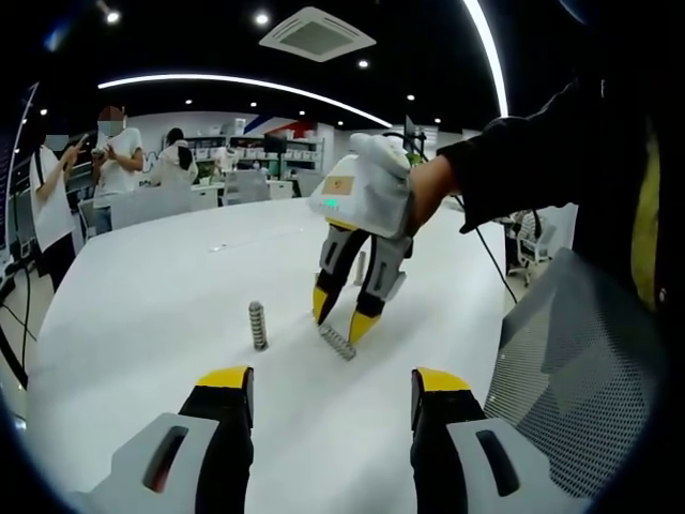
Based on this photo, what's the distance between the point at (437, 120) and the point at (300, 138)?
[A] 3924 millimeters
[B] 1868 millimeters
[A]
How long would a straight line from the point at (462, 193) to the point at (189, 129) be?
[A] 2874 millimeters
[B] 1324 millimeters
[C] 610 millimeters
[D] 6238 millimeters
[D]
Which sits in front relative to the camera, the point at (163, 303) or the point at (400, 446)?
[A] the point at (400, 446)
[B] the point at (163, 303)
[A]
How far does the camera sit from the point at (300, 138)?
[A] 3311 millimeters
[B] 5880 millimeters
[B]
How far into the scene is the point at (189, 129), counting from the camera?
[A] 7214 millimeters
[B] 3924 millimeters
[B]
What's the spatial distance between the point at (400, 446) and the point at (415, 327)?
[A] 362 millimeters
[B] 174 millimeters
[B]
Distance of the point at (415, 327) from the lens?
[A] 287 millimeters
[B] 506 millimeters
[A]
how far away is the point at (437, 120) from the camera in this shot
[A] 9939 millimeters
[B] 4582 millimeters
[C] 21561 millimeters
[B]
